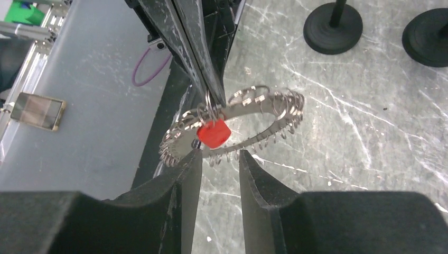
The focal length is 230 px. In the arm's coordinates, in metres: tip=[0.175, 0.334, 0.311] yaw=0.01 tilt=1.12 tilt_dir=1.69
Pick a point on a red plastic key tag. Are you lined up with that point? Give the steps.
Red plastic key tag: at (213, 134)
Going straight down, the gripper lands at: (261, 172)
Offset right in the picture ≈ -0.005 m
Offset up in the picture ≈ 0.015 m
Picture right, in the arm's axes = (cos(yaw), sin(yaw)) = (cos(0.01), sin(0.01)) = (1.000, 0.010)
Picture up, in the arm's axes = (-sin(yaw), cos(yaw)) = (-0.010, 1.000)
Move = offset right × picture right + offset up × picture up = -0.005 × (1.000, 0.010) + 0.015 × (-0.010, 1.000) = (-0.005, 0.015) m
New position = tip + move = (0.175, 0.334) + (-0.005, 0.015) = (0.170, 0.349) m
Distance to move = √((-0.005)² + 0.015²) = 0.016 m
Lined up (within 0.02 m)? 0.016 < 0.02, so yes
